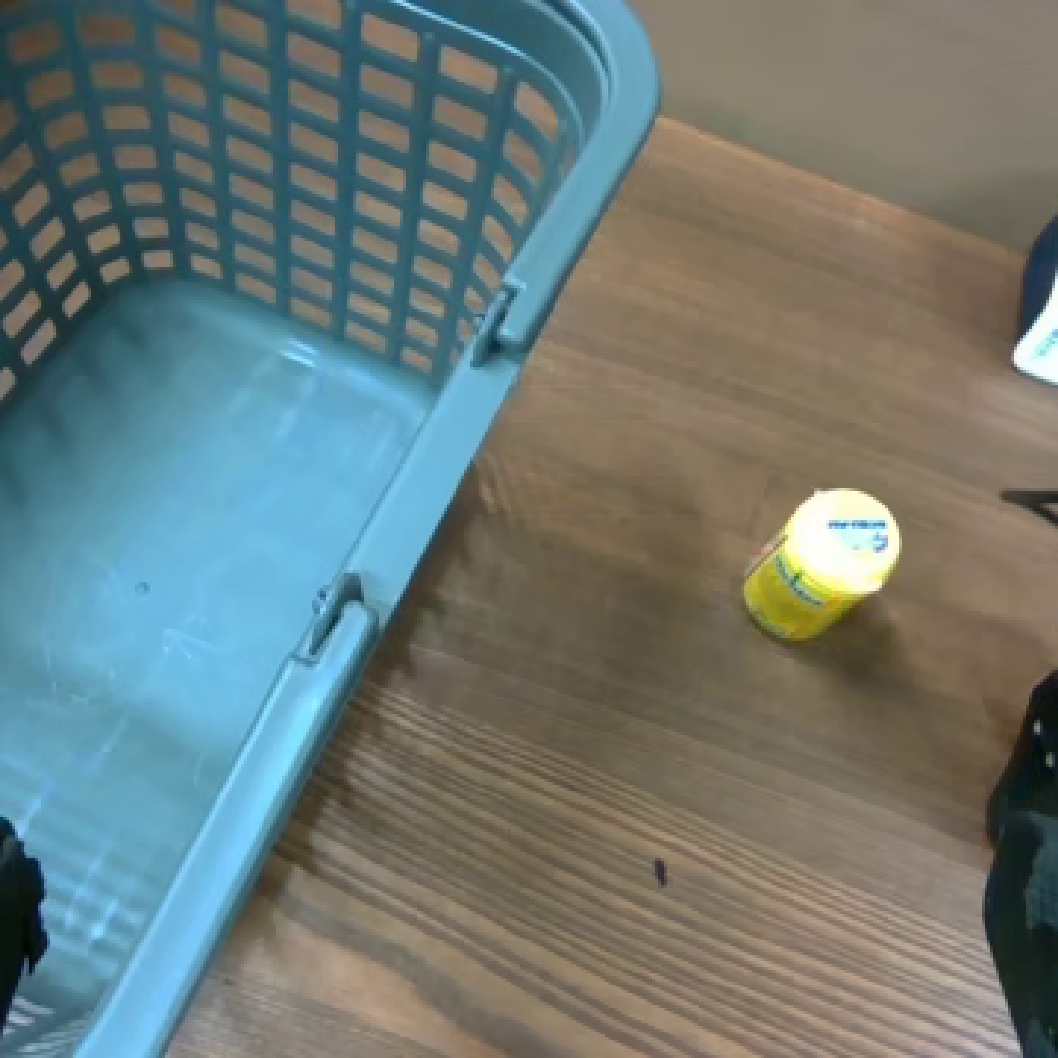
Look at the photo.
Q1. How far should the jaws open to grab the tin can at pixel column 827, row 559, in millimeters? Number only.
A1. 53

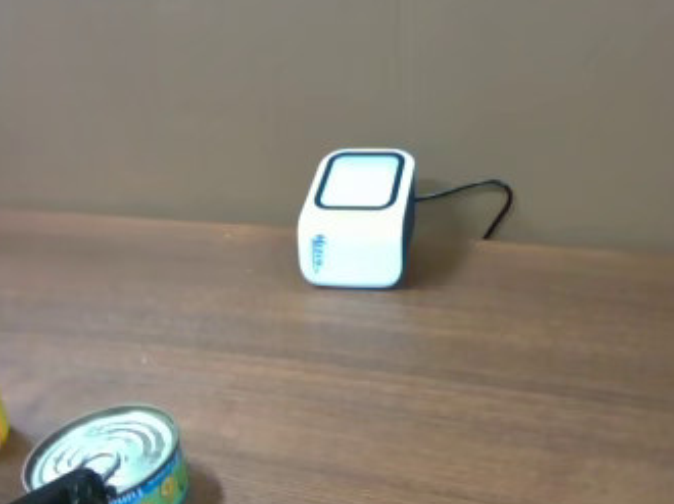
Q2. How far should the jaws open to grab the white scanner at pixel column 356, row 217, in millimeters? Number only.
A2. 96

